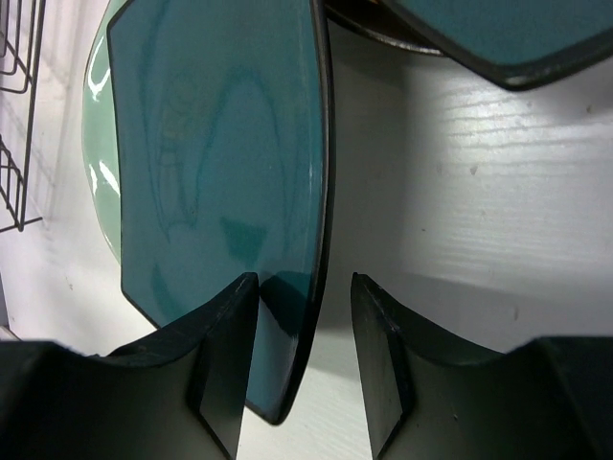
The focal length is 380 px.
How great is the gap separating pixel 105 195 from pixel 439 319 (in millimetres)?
232

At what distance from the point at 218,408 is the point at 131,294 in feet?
0.590

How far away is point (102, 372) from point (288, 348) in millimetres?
98

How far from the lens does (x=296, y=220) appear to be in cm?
13.1

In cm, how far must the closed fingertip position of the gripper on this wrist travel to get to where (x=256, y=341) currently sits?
3.1

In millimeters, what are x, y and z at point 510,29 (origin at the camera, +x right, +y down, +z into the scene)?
(44, -42, 79)

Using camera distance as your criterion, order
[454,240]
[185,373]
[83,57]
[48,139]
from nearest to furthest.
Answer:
[185,373] < [454,240] < [83,57] < [48,139]

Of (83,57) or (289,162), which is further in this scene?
(83,57)

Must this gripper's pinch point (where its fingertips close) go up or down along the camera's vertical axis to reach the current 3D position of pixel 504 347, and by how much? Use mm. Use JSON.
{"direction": "down", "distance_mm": 21}

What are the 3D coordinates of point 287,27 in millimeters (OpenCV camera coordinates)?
(-5, -65, 122)

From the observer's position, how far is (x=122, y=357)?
0.066 m

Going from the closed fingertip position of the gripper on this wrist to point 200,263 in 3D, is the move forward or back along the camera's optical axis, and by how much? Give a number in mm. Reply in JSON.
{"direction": "forward", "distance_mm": 34}

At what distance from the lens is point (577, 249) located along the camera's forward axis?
114 mm

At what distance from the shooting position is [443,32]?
0.287ft

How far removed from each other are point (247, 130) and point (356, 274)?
0.228 feet

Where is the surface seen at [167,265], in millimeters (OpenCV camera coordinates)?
(-75, 21, 208)

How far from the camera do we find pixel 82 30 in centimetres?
29.0

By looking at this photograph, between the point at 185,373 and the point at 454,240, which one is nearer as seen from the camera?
the point at 185,373

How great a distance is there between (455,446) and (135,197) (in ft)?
0.720

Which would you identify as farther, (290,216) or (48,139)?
(48,139)

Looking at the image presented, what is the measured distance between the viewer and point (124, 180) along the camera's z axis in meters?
0.237

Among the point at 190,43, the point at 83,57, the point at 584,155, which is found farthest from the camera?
the point at 83,57

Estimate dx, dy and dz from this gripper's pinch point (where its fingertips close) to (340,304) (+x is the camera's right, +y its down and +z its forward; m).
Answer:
(0.017, 0.014, 0.024)

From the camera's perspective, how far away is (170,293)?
0.686 ft

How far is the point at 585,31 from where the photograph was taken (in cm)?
7.2

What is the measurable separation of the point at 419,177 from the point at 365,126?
1.20 inches

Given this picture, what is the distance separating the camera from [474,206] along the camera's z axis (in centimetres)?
13.0
